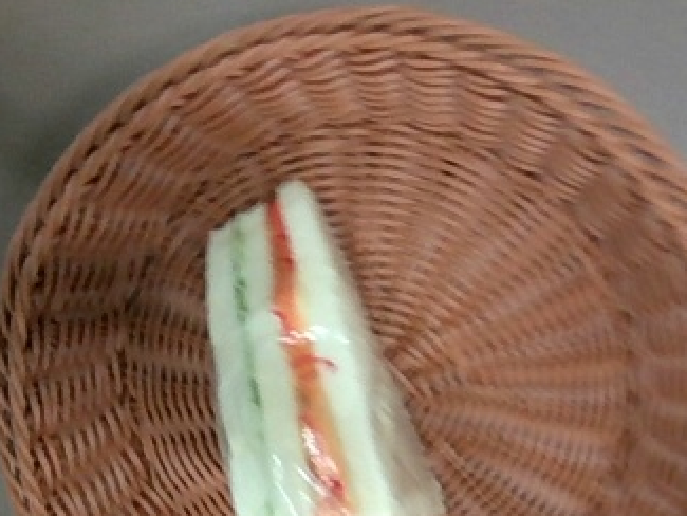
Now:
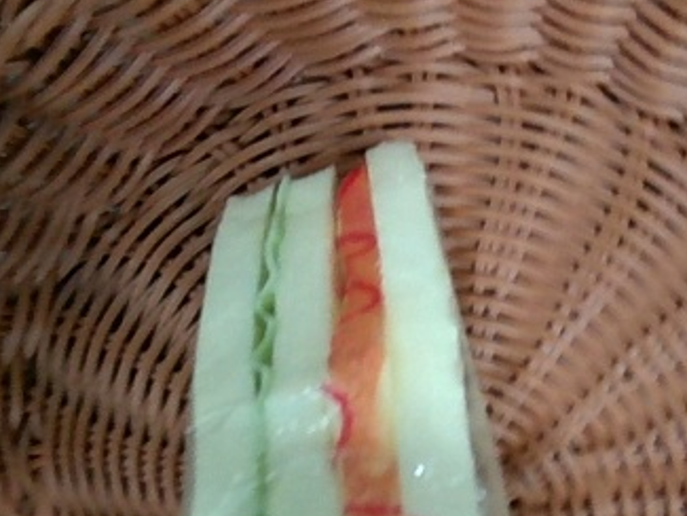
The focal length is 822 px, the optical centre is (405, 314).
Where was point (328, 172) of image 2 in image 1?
[260, 205]
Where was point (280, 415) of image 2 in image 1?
[252, 329]
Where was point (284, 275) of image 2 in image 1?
[245, 264]
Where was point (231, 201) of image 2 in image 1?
[212, 233]
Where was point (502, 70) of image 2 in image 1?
[349, 126]
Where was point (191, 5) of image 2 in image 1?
[169, 135]
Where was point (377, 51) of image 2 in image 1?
[276, 132]
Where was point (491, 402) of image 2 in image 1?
[384, 314]
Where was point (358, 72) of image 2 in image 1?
[269, 146]
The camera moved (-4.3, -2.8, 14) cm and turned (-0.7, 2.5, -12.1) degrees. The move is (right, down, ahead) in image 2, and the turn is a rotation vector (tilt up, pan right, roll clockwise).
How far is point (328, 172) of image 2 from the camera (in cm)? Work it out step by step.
Match in image 1: (260, 205)
Lens distortion: small
Corrected for the turn = (260, 205) rotated by (0.7, -2.5, 12.1) degrees = (250, 162)
Shift in x = 250 − 328 = -78 px
Pixels from centre = 250 − 405 = -155 px
Depth = (focal length × move right − pixels from centre × move ahead) ÷ shift = (822 × (-4.3) − (-155) × 14) ÷ (-78) = (-3534.6 − (-2170)) ÷ (-78) = -1364.6 ÷ (-78) = 17.5 cm
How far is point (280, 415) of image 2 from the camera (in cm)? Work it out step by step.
Match in image 1: (252, 329)
Lens distortion: small
Corrected for the turn = (252, 329) rotated by (0.7, -2.5, 12.1) degrees = (216, 283)
Shift in y = 283 − 415 = -132 px
Pixels from centre = 283 − 314 = -31 px
Depth = (focal length × move down − pixels from centre × move ahead) ÷ shift = (822 × (-2.8) − (-31) × 14) ÷ (-132) = (-2301.6 − (-434)) ÷ (-132) = -1867.6 ÷ (-132) = 14.1 cm
